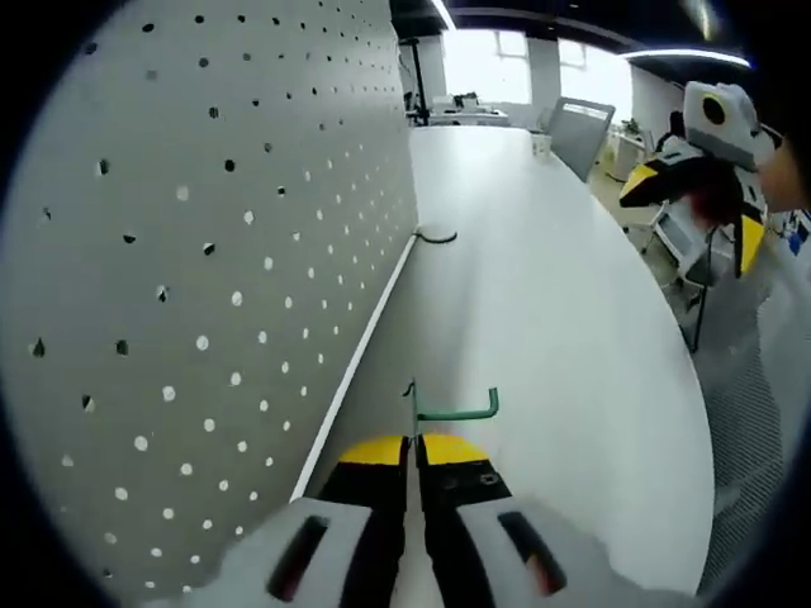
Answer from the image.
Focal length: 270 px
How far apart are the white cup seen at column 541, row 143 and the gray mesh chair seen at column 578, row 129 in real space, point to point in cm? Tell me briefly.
Roughly 30.8 centimeters.
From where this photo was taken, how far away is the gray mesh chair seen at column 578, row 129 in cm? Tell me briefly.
That's 70.1 centimeters.
